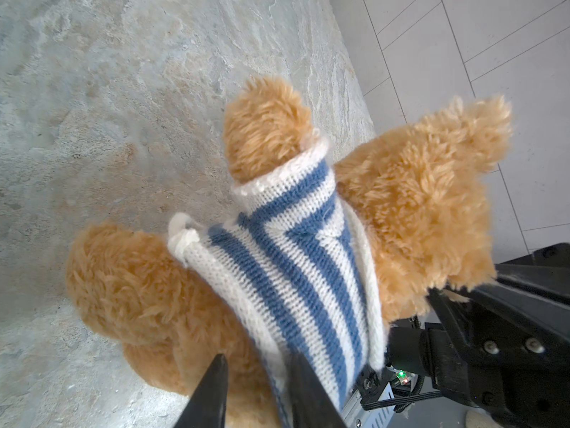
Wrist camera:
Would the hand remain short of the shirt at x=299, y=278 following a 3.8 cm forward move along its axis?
No.
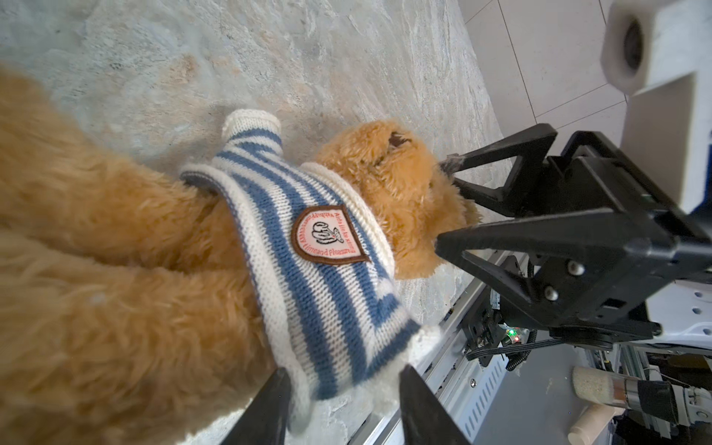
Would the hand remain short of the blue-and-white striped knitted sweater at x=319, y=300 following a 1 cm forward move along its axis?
Yes.
